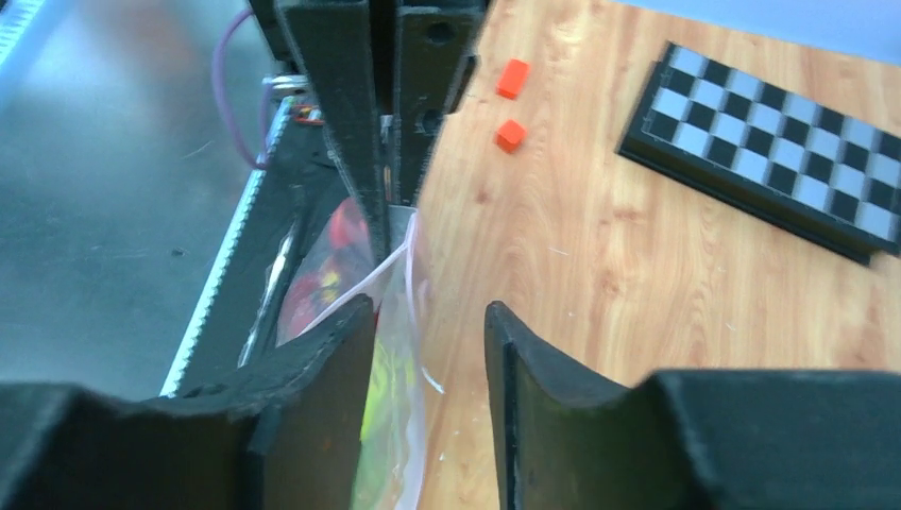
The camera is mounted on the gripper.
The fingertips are 32 centimeters off the work surface.
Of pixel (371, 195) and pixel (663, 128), pixel (663, 128) is lower.
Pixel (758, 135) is 4 centimeters above the work surface.
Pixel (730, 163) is 4 centimeters above the work surface.
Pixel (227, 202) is 0 centimeters above the work surface.
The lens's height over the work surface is 47 centimeters.
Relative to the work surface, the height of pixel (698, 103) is 4 centimeters.
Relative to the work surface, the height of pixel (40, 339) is 0 centimeters.
